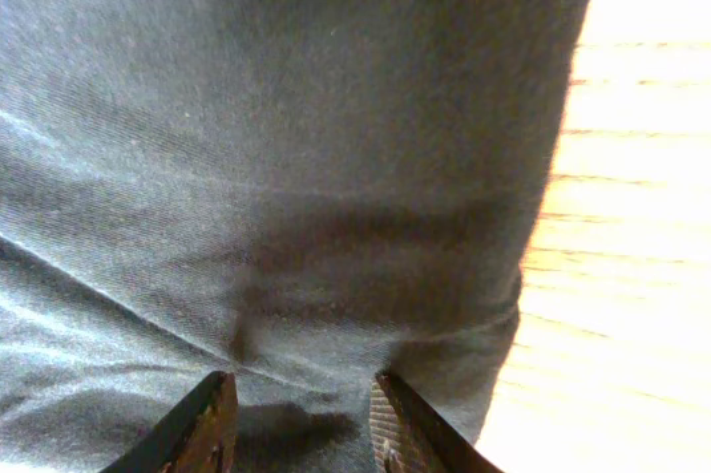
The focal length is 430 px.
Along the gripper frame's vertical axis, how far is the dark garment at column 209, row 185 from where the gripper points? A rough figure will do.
Up: 4 centimetres.
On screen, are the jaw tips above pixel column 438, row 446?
Yes.
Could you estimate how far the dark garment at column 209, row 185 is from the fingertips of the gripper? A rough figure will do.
5 centimetres.
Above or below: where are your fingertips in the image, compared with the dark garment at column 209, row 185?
Below.
